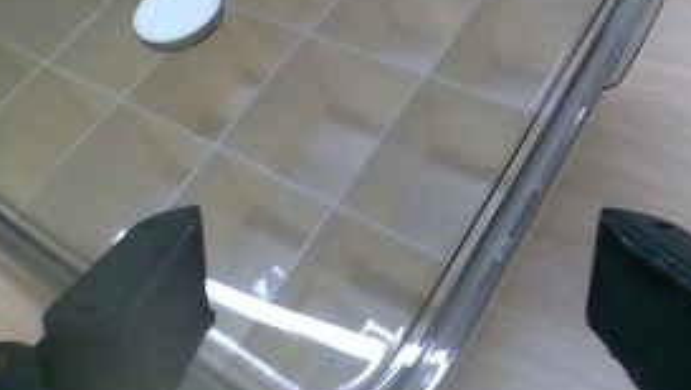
Operator: Could you estimate how far point (431, 87) is from the camera? Use a full sentence.
Robot: From the lens, point (431, 87) is about 209 mm away.
Operator: From this vantage point, how far off is the disc at (180, 8)? Use a full sentence.
Robot: The camera is separated from the disc at (180, 8) by 205 mm.
Operator: the depth at point (320, 208)? Use a full sentence.
Robot: The distance from the camera to point (320, 208) is 196 mm.
Operator: When you look at this picture and think about how far things are from the camera, which would you say is nearer, point (684, 345) or point (555, 257)? Use a full sentence.
Robot: Comparing point (684, 345) and point (555, 257), the smaller distance from the camera belongs to point (684, 345).
Operator: What's the distance to point (472, 163) from the camera position? Use a full sentence.
Robot: From the viewpoint of this photo, point (472, 163) is 235 mm away.
